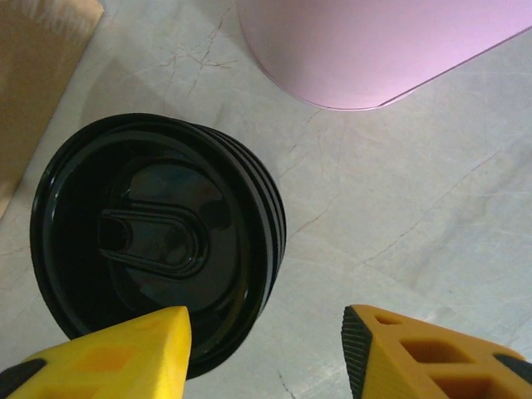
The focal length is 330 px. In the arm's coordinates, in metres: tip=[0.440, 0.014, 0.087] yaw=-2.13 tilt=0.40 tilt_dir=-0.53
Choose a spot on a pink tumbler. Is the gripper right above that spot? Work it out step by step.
Pink tumbler: pixel (366, 41)
Spot straight below the gripper: (267, 309)
Offset right in the picture ≈ 0.025 m
Offset up in the picture ≈ 0.073 m
Picture right, in the arm's axes = (cos(yaw), sin(yaw)) = (cos(-2.13), sin(-2.13)) = (-0.531, -0.848)
Picture up, in the arm's axes = (-sin(yaw), cos(yaw)) = (0.848, -0.531)
Move = offset right · picture right + offset up · picture up = 0.025 · (-0.531, -0.848) + 0.073 · (0.848, -0.531) = (0.049, -0.060) m
New position = tip + move = (0.440, 0.014) + (0.049, -0.060) = (0.489, -0.046) m
Length of the move = √(0.049² + (-0.060)²) = 0.077 m
Lined up (within 0.02 m)? 0.077 ≥ 0.02, so no
